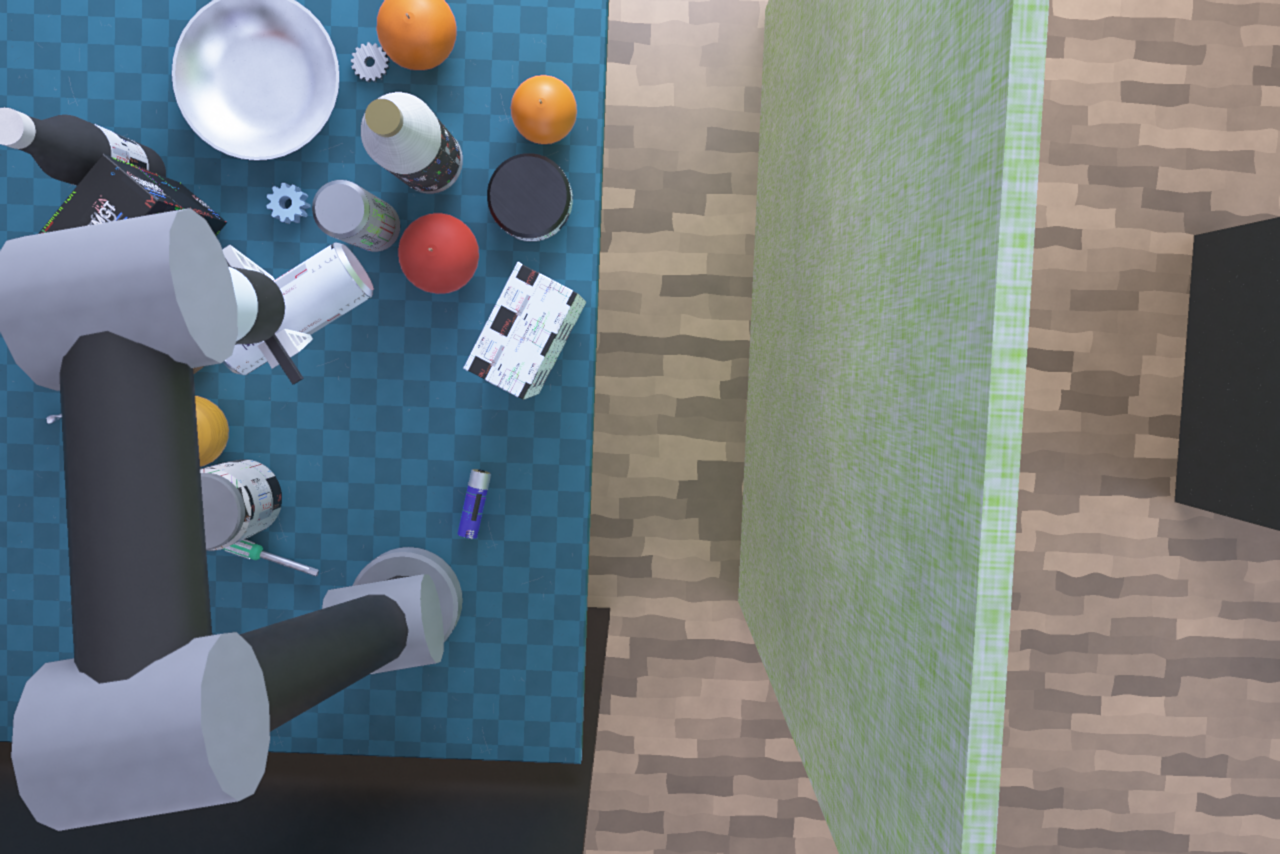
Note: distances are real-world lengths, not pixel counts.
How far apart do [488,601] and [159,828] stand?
378mm

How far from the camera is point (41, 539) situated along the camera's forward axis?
3.721 ft

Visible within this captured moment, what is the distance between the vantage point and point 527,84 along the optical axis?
3.450 feet

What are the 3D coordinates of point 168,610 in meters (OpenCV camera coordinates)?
(-0.240, 0.093, 0.545)

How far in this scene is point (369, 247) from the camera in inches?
42.15

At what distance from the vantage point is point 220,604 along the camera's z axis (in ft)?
3.737

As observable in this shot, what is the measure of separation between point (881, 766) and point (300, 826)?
0.576 metres

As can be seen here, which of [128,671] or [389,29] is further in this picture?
[389,29]

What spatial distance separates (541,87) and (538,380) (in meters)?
0.287

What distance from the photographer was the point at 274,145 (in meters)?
1.089

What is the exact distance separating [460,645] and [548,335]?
37.8cm

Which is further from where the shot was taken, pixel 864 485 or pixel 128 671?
pixel 864 485

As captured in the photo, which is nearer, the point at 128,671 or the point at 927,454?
the point at 128,671

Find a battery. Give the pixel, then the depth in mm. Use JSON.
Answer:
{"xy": [474, 503], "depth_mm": 1111}

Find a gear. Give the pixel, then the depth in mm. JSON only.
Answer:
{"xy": [363, 58], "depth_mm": 1093}

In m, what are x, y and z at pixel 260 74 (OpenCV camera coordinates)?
(-0.389, -0.362, 1.098)

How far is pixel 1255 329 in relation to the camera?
1742mm

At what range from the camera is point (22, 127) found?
0.878 m

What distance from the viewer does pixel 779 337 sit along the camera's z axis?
1.551 meters
